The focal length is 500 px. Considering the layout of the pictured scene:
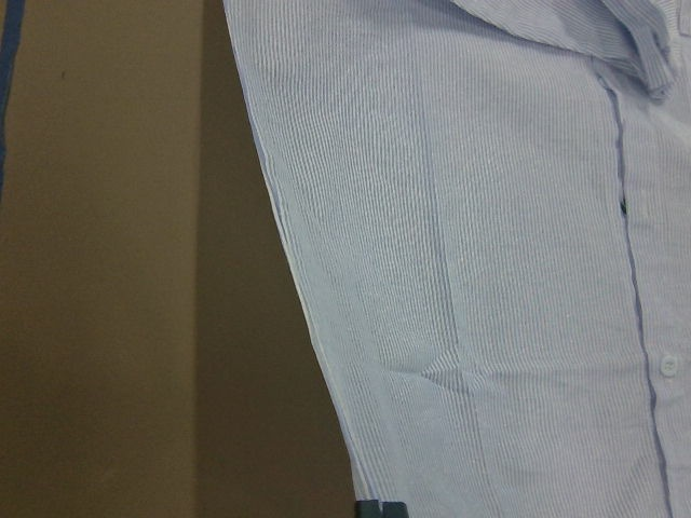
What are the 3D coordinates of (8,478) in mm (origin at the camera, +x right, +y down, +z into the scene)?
(-162, 104, 239)

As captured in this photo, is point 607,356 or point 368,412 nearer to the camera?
point 368,412

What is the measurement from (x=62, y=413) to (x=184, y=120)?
0.571 ft

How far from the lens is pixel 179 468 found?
0.25m

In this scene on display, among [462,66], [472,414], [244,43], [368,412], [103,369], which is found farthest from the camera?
[462,66]

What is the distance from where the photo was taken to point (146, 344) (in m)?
0.27

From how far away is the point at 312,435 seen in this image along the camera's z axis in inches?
10.60

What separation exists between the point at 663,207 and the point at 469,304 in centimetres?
16.3

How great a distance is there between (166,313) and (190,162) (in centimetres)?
8.9

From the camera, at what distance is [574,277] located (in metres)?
0.32

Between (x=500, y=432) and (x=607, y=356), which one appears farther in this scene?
(x=607, y=356)

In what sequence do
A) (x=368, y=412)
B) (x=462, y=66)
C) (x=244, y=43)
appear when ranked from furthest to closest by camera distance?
(x=462, y=66), (x=244, y=43), (x=368, y=412)

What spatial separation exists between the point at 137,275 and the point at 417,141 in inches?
7.25

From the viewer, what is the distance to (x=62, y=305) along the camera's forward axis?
262mm

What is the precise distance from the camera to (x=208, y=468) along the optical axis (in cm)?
25.7

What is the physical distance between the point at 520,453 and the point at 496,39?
27.2cm

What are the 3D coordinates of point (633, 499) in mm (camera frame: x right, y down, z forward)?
(168, 139, 292)

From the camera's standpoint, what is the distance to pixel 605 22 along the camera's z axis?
36.1 centimetres

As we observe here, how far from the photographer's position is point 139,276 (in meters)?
0.27

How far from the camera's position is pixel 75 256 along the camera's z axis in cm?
27.0

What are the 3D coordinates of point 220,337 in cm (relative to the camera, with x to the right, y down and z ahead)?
(-6.8, 4.1, 27.3)

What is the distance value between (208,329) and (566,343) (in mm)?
212

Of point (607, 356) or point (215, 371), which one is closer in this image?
point (215, 371)
